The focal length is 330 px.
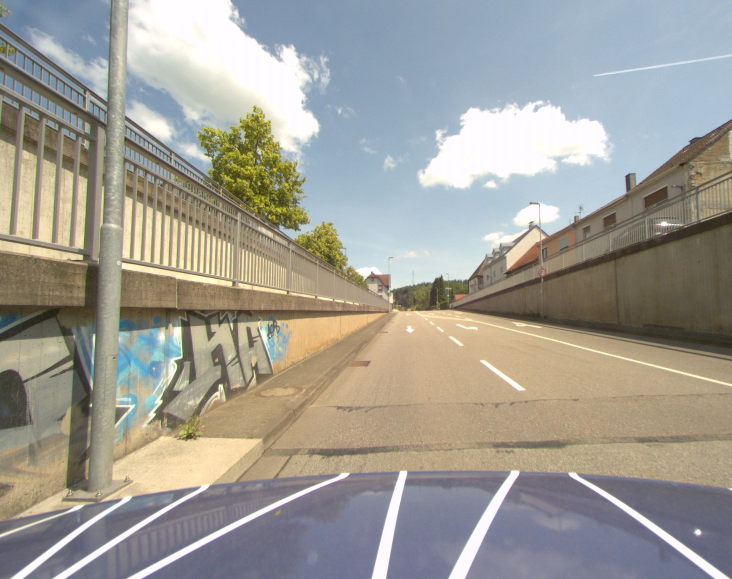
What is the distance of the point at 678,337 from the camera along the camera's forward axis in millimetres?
9937

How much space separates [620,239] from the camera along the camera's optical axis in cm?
1424

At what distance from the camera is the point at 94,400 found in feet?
10.1

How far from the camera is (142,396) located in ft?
11.7

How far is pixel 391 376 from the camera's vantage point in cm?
760

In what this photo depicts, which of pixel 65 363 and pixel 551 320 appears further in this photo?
pixel 551 320

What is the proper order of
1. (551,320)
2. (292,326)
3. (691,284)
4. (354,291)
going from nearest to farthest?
(292,326)
(691,284)
(354,291)
(551,320)

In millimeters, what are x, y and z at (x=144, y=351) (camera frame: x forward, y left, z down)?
(3611, 2206, 641)

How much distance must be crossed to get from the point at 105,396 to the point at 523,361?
832cm

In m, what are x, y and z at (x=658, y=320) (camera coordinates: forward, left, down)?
(11.67, -11.56, 1.22)

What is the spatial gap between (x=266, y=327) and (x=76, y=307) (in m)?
3.70

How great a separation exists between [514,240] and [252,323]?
61321 mm

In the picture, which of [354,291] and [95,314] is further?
[354,291]

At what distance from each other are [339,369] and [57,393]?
222 inches

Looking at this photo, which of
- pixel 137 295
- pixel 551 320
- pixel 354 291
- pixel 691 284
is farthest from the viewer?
pixel 551 320

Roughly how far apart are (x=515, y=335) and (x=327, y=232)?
2472 centimetres

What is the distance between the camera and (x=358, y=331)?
59.1 feet

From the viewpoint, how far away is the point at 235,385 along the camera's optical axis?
5.28 m

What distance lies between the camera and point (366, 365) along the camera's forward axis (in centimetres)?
908

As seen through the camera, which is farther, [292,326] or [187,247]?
[292,326]

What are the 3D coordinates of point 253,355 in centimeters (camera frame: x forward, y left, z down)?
(592, 189, 115)

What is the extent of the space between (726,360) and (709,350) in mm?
1480

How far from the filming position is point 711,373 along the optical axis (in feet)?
19.2
